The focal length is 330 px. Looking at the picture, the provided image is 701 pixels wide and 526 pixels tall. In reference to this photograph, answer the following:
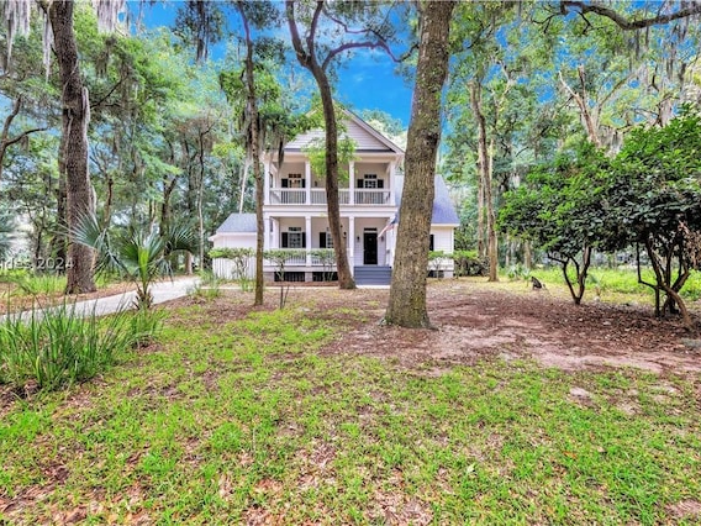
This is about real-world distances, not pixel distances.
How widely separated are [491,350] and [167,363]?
3723 mm

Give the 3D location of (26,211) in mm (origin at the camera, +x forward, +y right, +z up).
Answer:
(20227, -19002, 3018)

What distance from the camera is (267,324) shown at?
17.9 ft

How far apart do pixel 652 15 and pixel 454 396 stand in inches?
381

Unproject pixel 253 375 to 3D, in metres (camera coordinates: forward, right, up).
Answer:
(3.30, -0.95, -1.11)

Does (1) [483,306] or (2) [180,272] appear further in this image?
(2) [180,272]

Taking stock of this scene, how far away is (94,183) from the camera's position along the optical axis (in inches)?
728

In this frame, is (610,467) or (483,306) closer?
(610,467)

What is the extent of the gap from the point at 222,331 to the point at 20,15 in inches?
289

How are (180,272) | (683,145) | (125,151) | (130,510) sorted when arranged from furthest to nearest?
(180,272) → (125,151) → (683,145) → (130,510)

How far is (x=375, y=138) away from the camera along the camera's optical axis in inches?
639

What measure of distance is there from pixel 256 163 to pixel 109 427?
17.2ft

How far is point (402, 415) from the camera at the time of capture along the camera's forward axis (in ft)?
8.34

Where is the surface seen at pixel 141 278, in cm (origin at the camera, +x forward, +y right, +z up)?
(469, -288, -21)

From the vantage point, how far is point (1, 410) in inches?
104

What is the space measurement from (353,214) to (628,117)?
12.5 metres

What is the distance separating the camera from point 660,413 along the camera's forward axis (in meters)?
2.50

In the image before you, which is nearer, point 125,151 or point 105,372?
point 105,372

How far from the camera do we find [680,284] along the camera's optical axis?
16.0ft

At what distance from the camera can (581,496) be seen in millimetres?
1769

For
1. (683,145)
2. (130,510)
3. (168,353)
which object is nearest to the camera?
(130,510)

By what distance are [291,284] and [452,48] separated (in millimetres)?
9541

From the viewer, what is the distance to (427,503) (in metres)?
1.77
